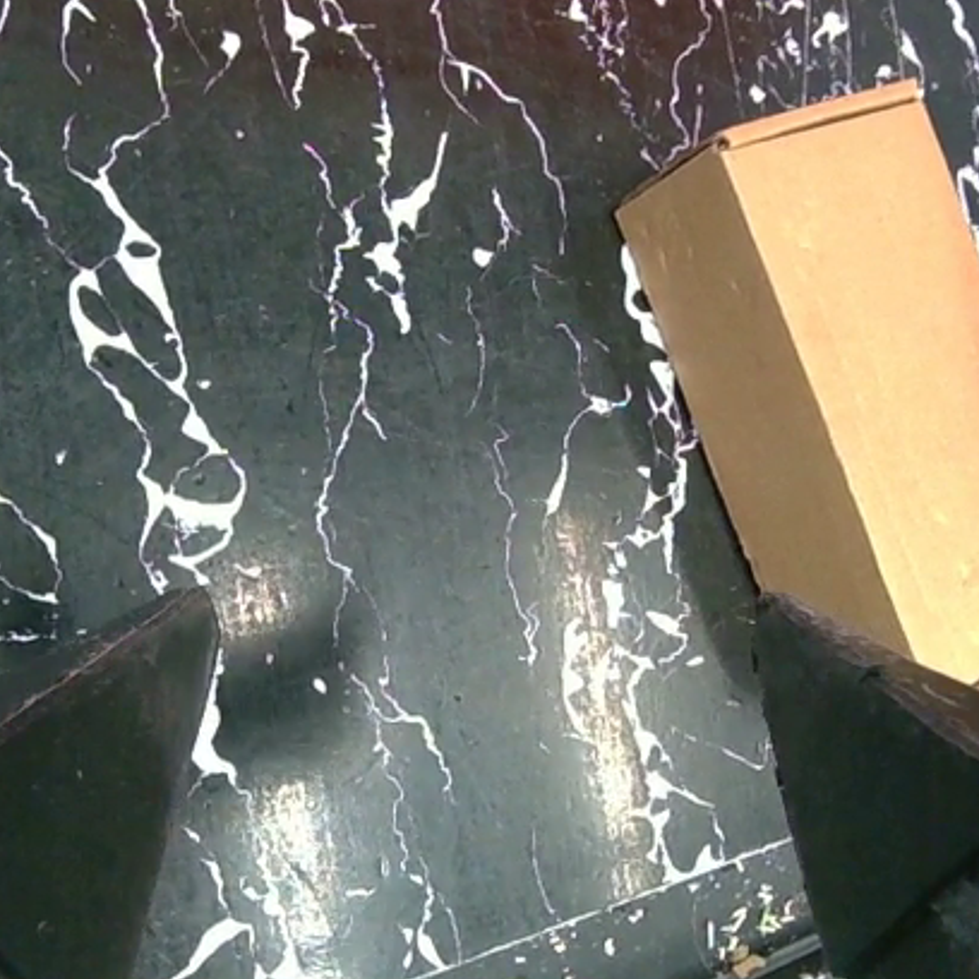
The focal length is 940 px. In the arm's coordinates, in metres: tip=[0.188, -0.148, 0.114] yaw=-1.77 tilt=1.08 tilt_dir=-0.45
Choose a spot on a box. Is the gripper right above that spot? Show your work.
Box: at (853, 380)
Spot straight below the gripper: (307, 617)
Gap right in the image ≈ 0.142 m
Gap up in the image ≈ 0.069 m
Image right, in the arm's axes = (cos(yaw), sin(yaw)) = (cos(-1.77), sin(-1.77)) = (-0.198, -0.980)
Image up, in the arm's axes = (-sin(yaw), cos(yaw)) = (0.980, -0.198)
Move = gap right × image right + gap up × image up = 0.142 × (-0.198, -0.980) + 0.069 × (0.980, -0.198) = (0.040, -0.153) m
Target = tip + move = (0.188, -0.148) + (0.040, -0.153) = (0.228, -0.301) m
Length of the move = √(0.040² + (-0.153)²) = 0.158 m
Lined up (within 0.02 m)? 0.158 ≥ 0.02, so no
